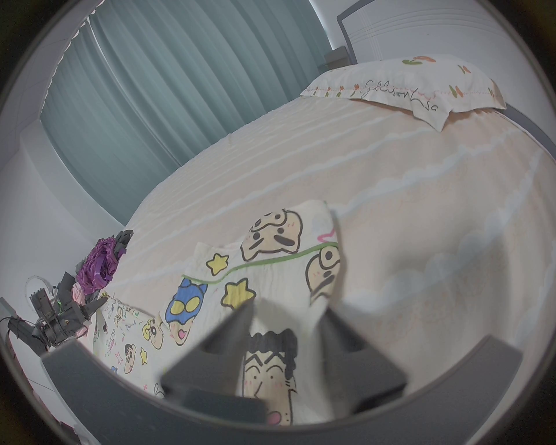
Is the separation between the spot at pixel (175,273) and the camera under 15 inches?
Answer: yes
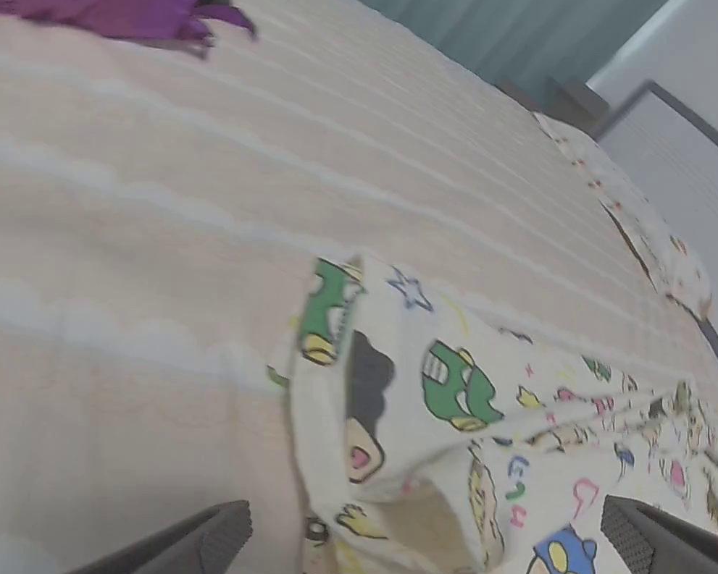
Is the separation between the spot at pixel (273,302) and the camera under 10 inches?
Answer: yes
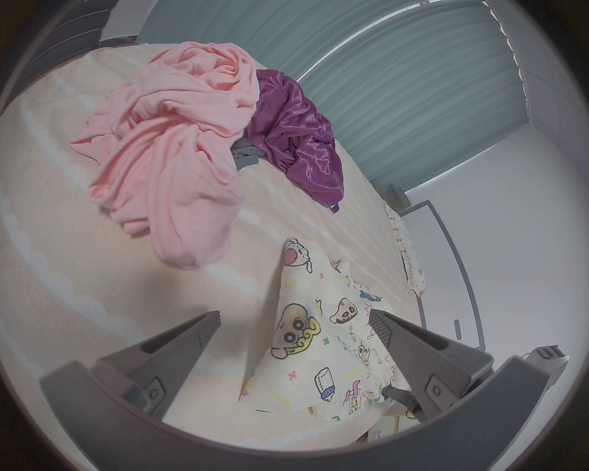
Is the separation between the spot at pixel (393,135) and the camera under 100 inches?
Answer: yes
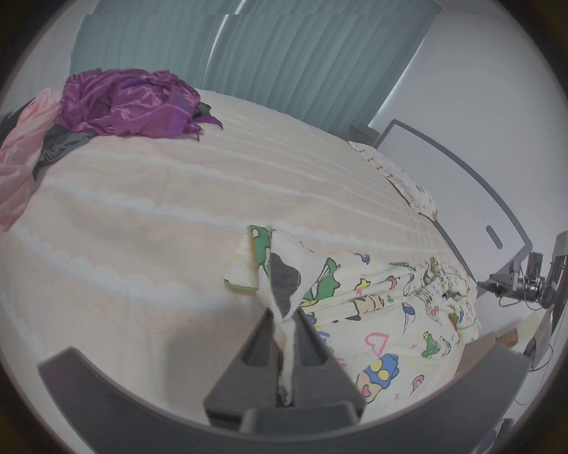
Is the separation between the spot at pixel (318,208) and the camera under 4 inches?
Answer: no
